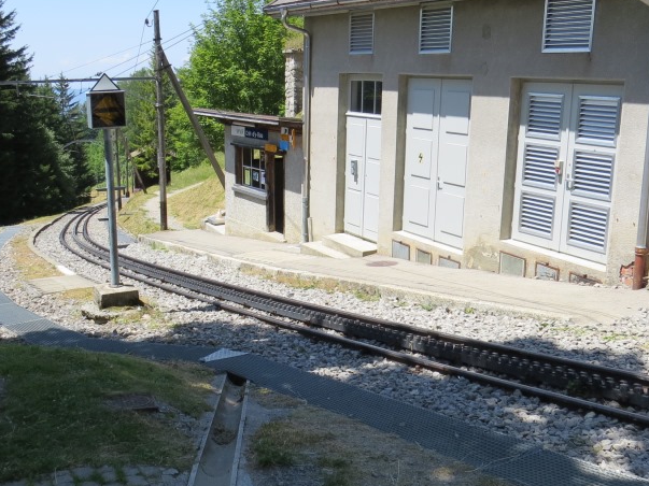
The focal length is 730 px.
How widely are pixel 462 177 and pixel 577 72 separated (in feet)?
10.5

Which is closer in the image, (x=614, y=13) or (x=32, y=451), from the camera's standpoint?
(x=32, y=451)

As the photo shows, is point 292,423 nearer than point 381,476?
No

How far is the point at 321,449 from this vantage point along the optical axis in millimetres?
5396

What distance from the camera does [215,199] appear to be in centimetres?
3384

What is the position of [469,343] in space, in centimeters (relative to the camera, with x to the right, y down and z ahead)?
(164, 115, 858)

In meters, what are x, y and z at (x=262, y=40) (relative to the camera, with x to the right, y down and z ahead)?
(-4.18, -13.49, 48.30)

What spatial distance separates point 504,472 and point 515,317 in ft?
16.4

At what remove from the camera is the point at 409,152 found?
15331 millimetres

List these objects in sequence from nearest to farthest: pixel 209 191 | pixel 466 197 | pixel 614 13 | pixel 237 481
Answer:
pixel 237 481, pixel 614 13, pixel 466 197, pixel 209 191

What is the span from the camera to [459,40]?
1337 cm

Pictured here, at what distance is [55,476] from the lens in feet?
14.9

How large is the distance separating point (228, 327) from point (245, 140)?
40.1ft

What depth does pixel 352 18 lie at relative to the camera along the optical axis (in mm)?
16355

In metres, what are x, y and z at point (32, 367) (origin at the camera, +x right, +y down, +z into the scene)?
(-2.69, 1.15, 6.55)

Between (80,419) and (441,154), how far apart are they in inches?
409

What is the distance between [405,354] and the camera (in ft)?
28.2

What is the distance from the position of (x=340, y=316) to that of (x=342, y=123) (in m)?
7.99

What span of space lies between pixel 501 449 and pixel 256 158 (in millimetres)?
17153

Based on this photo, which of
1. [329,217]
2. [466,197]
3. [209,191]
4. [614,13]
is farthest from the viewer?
[209,191]

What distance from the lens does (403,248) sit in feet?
51.4

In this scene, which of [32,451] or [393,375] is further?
[393,375]

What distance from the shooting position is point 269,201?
70.0ft
